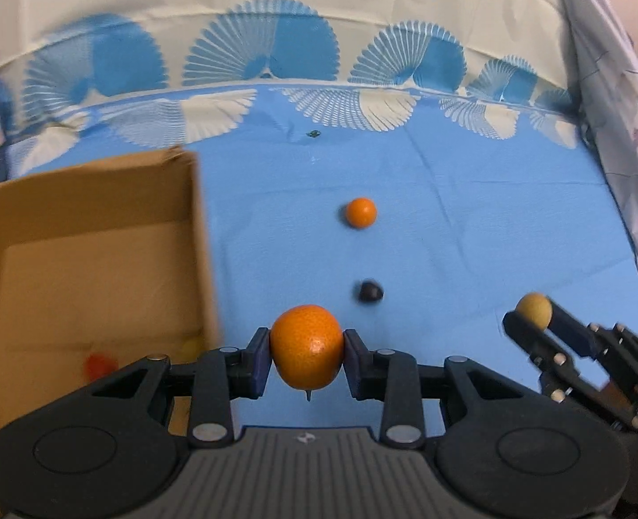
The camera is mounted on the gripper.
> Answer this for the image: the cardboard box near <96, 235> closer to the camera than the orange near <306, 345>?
no
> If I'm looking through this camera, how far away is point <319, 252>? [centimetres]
38.2
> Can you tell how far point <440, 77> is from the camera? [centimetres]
58.2
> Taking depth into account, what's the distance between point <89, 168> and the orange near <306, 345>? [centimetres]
25.8
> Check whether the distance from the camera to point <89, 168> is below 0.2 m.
no
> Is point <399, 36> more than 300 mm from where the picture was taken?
yes
